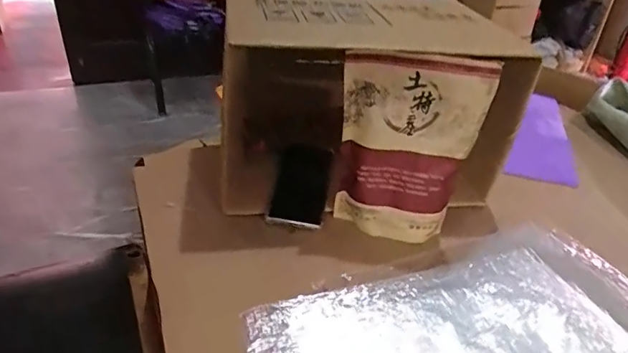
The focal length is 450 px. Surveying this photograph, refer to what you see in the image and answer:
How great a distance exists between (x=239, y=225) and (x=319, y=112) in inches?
12.16

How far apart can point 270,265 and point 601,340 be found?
37.2 centimetres

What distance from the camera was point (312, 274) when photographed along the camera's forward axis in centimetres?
56.7

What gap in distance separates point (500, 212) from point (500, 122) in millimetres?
588

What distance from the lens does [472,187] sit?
0.669 meters

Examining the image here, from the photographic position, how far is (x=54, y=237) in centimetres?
155.8

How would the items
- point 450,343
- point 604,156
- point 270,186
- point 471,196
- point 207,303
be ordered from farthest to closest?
point 604,156, point 270,186, point 471,196, point 207,303, point 450,343

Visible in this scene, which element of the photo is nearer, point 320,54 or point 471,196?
point 471,196

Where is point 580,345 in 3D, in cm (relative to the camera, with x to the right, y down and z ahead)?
(27.6, 17.5, 47.1)

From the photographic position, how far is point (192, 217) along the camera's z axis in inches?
24.82

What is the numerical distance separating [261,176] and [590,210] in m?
0.860

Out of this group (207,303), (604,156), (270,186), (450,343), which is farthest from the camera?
(604,156)

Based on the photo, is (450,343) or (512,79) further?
(512,79)

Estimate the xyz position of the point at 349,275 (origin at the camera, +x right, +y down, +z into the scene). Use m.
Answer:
(0.045, 0.124, 0.573)

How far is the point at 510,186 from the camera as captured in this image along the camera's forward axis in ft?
3.660

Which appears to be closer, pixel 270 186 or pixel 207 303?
pixel 207 303

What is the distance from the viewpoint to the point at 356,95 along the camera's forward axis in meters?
0.560

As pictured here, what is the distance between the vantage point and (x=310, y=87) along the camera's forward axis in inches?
32.50

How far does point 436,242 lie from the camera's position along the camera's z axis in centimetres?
63.5

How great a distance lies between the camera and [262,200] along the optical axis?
0.772 metres

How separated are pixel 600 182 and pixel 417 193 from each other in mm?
748

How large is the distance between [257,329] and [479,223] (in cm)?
37.5

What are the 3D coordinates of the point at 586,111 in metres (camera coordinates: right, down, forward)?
(0.620, -0.148, 1.035)
